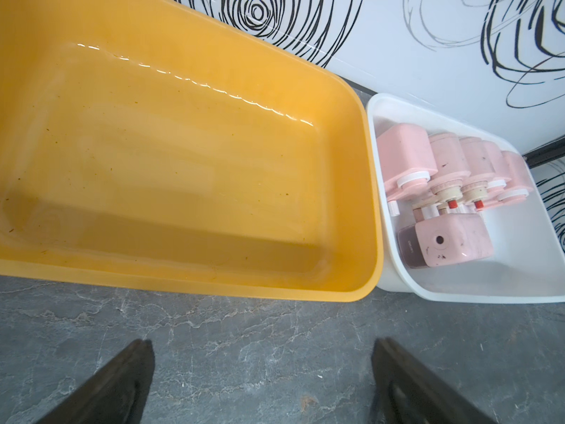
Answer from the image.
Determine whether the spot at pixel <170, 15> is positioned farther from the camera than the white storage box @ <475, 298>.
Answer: No.
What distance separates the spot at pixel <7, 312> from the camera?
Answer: 6.2 inches.
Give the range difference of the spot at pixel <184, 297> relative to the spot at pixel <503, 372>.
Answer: -6.2 inches.
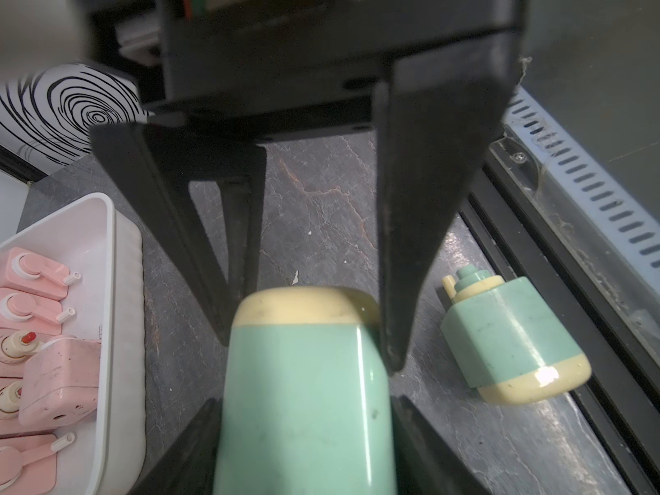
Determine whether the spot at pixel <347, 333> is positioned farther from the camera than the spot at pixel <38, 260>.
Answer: No.
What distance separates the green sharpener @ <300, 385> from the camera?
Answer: 3.1 inches.
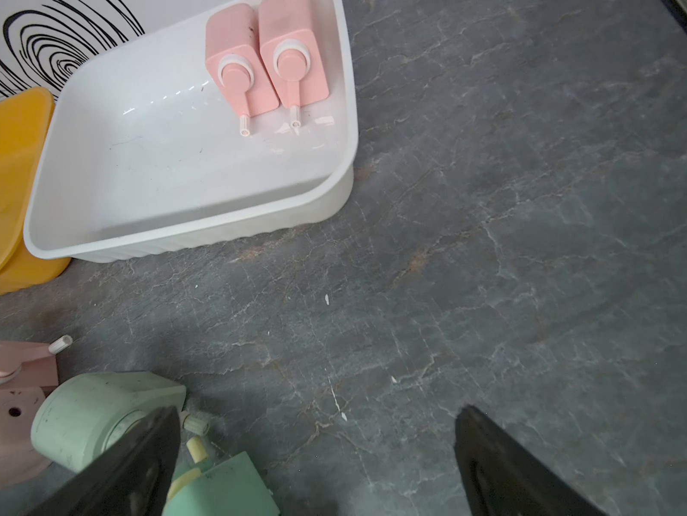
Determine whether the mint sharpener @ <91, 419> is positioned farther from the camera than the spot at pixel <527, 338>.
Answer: No.
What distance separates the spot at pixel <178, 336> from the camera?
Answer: 11.0 inches.
